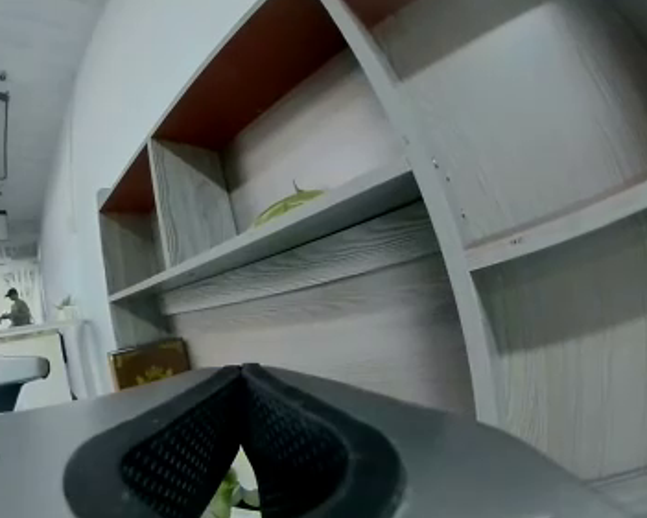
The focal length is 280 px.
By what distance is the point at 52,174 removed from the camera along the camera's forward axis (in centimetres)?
176.4

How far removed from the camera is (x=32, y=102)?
1.21 metres

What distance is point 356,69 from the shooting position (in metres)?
0.30

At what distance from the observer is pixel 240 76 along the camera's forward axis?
28.8 cm

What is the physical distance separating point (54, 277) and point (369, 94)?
2844 mm

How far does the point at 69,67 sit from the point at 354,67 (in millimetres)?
2339

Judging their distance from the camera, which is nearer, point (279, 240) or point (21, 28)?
point (279, 240)

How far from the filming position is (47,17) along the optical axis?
756 millimetres

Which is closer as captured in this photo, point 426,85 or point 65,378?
point 426,85

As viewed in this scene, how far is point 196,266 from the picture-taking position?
0.942ft

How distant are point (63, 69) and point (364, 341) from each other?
252.8 cm

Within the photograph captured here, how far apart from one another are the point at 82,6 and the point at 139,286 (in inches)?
78.27

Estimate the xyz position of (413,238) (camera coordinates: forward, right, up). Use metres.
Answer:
(0.283, 0.090, 0.019)

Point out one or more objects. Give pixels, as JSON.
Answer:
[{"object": "flowers", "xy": [235, 489]}]

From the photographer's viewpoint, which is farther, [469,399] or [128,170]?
[128,170]

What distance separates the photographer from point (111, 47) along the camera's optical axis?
76.2 centimetres

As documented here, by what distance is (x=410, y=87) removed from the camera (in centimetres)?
27.3

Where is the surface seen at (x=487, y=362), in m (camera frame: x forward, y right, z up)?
(0.152, 0.093, -0.058)
